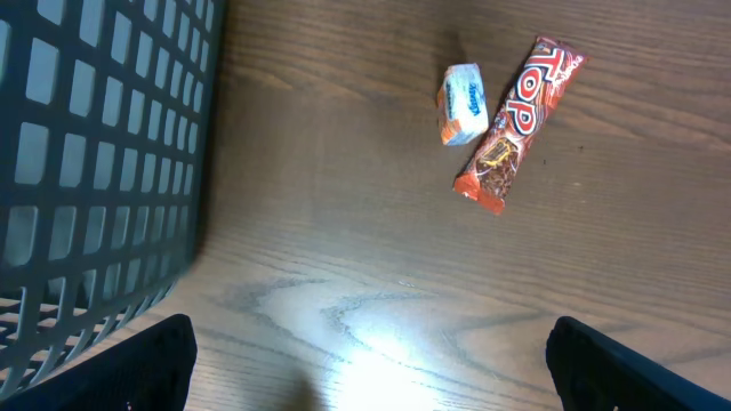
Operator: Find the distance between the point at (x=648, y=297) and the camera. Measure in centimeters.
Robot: Close to 35.3 cm.
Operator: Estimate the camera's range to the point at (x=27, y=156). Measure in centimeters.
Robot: 15.1 cm from the camera.
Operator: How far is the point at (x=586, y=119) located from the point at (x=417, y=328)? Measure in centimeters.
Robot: I'd say 26.1 cm.
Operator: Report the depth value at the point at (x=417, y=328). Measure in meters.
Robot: I'd say 0.361 m.
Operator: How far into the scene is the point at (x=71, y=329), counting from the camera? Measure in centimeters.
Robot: Approximately 19.2 cm.
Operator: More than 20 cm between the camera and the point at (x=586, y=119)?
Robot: Yes.
